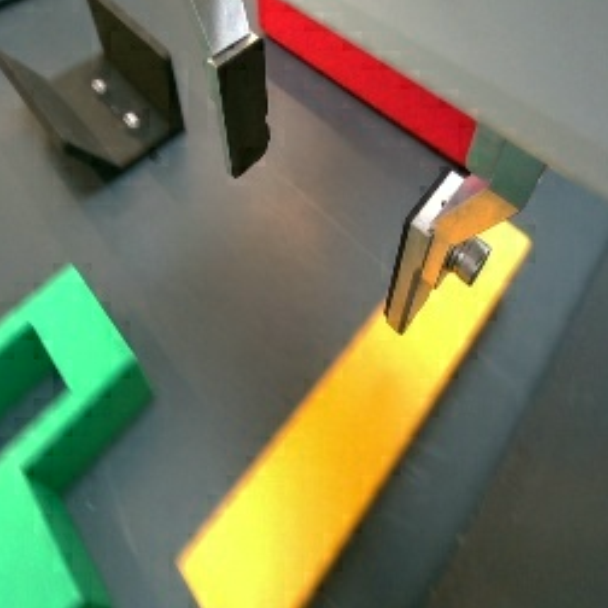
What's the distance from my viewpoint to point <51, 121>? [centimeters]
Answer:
23.9
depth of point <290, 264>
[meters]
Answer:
0.236
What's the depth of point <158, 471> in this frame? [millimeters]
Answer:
180
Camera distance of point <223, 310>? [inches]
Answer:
8.7
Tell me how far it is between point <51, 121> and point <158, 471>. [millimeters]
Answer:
186
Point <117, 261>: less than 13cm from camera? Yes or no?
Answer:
no
